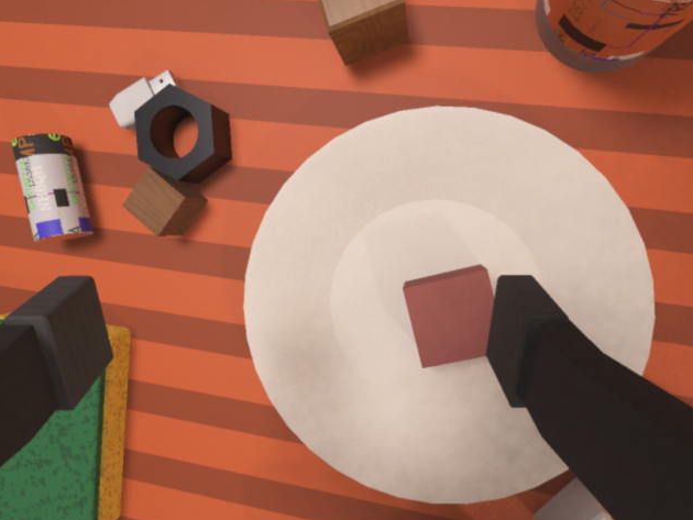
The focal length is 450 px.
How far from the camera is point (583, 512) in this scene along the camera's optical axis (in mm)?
190

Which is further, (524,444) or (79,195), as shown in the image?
(79,195)

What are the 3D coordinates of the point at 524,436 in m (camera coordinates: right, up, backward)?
(0.079, -0.079, -0.201)

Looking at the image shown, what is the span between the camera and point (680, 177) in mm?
194

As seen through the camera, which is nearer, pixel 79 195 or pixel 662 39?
pixel 662 39

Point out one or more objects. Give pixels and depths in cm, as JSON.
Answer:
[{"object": "block", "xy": [450, 314], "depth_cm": 18.8}, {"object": "battery", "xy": [52, 187], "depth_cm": 22.1}, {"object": "sponge", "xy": [73, 456], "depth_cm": 22.9}, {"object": "nut", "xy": [163, 128], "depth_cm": 22.2}, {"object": "plate", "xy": [416, 227], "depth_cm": 21.1}, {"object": "plug", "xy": [138, 97], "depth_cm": 22.4}]

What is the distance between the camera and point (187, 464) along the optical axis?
24.6cm

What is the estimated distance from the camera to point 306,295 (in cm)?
21.8

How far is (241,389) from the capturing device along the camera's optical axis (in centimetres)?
23.7

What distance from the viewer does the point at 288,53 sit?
21.9 centimetres

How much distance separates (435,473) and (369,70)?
18.9cm

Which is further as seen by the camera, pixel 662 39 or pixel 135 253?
pixel 135 253

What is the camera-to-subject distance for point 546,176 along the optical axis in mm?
189

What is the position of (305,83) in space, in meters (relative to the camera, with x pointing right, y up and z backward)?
(-0.020, 0.085, -0.219)

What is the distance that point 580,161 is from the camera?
182mm

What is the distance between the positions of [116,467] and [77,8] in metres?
0.244

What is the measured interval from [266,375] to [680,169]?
0.204 meters

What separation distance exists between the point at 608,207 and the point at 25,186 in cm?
26.5
